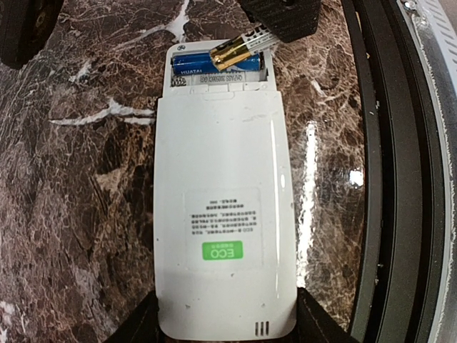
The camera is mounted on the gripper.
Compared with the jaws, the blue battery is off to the left.
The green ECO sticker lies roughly 3 cm from the fingertips.
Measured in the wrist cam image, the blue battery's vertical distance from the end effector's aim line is 9 cm up.
